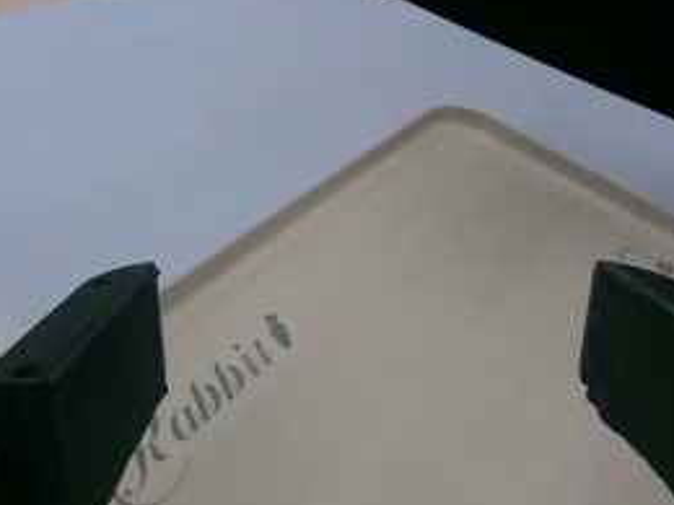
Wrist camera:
How far away from the viewer does the surface at (340, 32) sit? Answer: Approx. 0.508 m
How far away from the viewer does the surface at (73, 29) sit? Answer: Approx. 0.416 m
How far away from the viewer does the surface at (94, 161) sit? Answer: Approx. 0.320 m
How far away from the viewer does the surface at (480, 444) sit? Answer: Approx. 0.240 m
